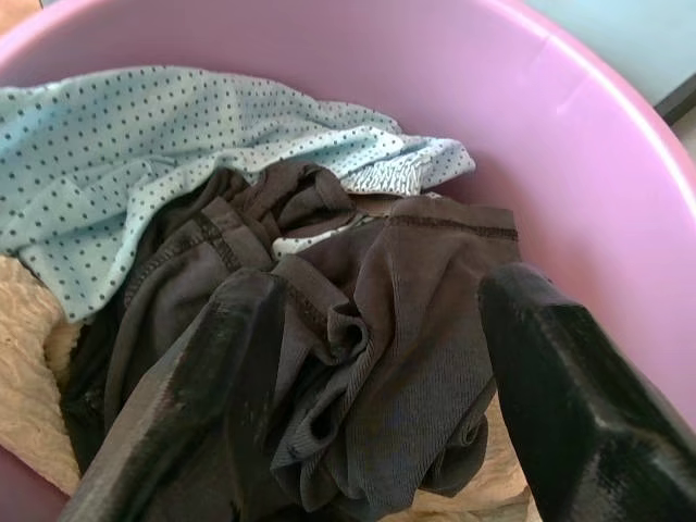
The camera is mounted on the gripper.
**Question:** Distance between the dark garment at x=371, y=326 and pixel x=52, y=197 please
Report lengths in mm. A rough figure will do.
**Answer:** 135 millimetres

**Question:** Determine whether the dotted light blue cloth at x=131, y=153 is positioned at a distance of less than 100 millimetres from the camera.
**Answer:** no

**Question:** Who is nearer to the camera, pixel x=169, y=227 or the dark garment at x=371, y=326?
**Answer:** the dark garment at x=371, y=326

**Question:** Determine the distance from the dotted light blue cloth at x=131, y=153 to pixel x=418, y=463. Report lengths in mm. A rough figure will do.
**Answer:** 177 millimetres

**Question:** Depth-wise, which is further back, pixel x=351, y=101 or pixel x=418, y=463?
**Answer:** pixel x=351, y=101

